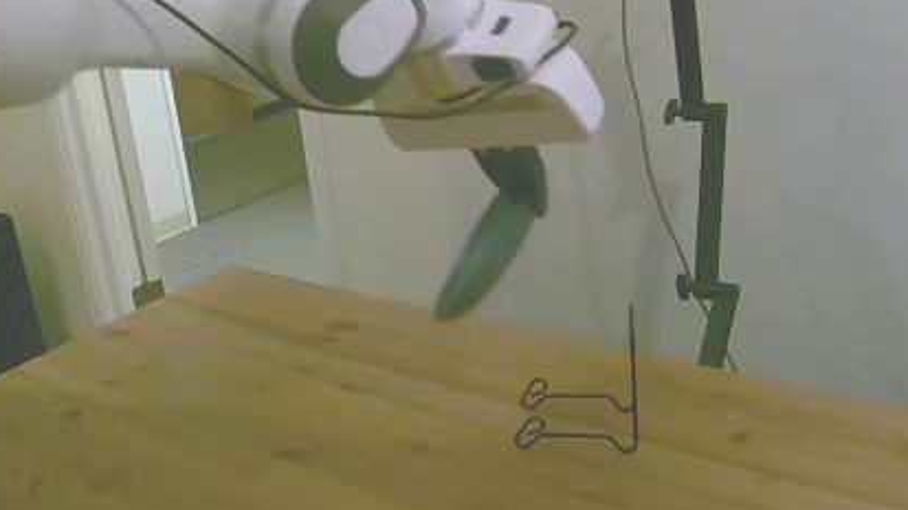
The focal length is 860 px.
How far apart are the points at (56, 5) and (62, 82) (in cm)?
4.8
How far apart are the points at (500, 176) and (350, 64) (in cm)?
24.1
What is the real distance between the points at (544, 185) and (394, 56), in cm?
24.4
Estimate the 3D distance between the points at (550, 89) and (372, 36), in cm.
14.6
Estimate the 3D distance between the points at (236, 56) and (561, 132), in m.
0.256
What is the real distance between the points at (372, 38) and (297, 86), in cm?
6.0
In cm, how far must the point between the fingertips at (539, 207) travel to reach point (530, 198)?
2.6
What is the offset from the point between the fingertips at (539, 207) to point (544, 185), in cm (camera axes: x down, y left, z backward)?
-2.0, 0.0, 1.8
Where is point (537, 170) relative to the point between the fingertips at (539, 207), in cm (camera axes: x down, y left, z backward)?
-3.4, 0.9, 3.3
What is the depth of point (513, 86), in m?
0.646
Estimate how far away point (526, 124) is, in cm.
68.3
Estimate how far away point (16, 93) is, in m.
0.465
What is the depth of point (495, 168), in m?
0.755
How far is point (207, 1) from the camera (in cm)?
64.7
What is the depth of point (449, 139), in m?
0.744
